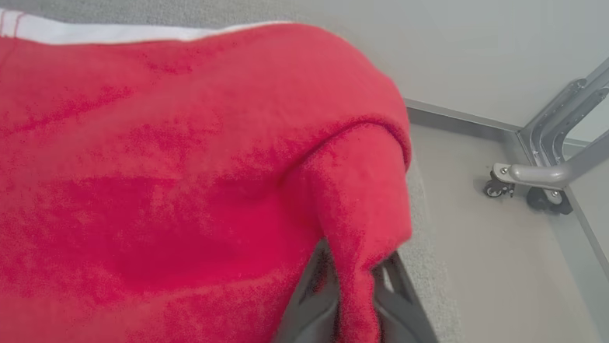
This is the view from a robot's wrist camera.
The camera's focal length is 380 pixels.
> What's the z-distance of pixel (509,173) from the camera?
approx. 757 mm
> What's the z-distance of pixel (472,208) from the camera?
approx. 740 mm
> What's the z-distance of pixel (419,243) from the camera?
approx. 205 mm
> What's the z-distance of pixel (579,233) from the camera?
approx. 763 mm
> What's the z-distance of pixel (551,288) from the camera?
approx. 677 mm
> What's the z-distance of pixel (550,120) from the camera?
approx. 822 mm
